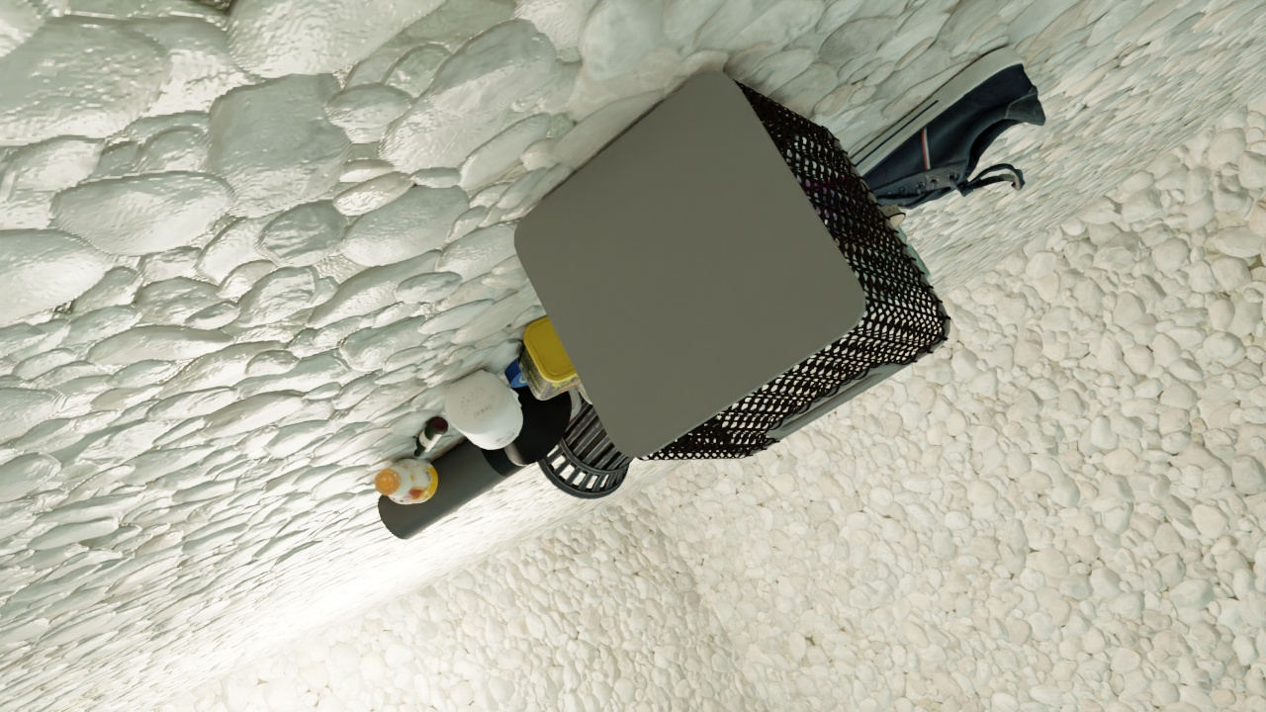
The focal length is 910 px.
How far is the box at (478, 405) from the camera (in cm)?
111.1
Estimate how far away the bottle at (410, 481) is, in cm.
125.2
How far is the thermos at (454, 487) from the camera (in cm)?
136.4
